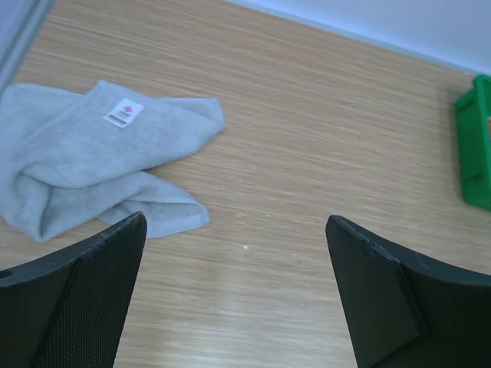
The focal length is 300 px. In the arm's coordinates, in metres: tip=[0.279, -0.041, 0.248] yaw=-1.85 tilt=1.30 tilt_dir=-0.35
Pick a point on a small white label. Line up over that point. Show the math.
Small white label: pixel (126, 110)
Spot straight below the gripper: (196, 277)
Error right in the picture ≈ -0.105 m
Error up in the picture ≈ 0.210 m
Picture right, in the arm's axes = (cos(yaw), sin(yaw)) = (cos(-1.85), sin(-1.85)) = (-0.276, -0.961)
Picture up, in the arm's axes = (-sin(yaw), cos(yaw)) = (0.961, -0.276)
Move = error right × picture right + error up × picture up = -0.105 × (-0.276, -0.961) + 0.210 × (0.961, -0.276) = (0.231, 0.043) m
Goal = tip + move = (0.279, -0.041) + (0.231, 0.043) = (0.510, 0.002) m
Length of the move = √(0.231² + 0.043²) = 0.235 m
Lined up to begin with (within 0.02 m)? 0.235 ≥ 0.02, so no
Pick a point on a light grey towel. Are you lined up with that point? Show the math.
Light grey towel: pixel (72, 166)
Spot straight below the gripper: (196, 277)
Error right in the picture ≈ -0.144 m
Error up in the picture ≈ 0.108 m
Picture right, in the arm's axes = (cos(yaw), sin(yaw)) = (cos(-1.85), sin(-1.85)) = (-0.276, -0.961)
Picture up, in the arm's axes = (-sin(yaw), cos(yaw)) = (0.961, -0.276)
Move = error right × picture right + error up × picture up = -0.144 × (-0.276, -0.961) + 0.108 × (0.961, -0.276) = (0.144, 0.109) m
Goal = tip + move = (0.279, -0.041) + (0.144, 0.109) = (0.423, 0.068) m
Length of the move = √(0.144² + 0.109²) = 0.181 m
Lined up (within 0.02 m)? 0.181 ≥ 0.02, so no
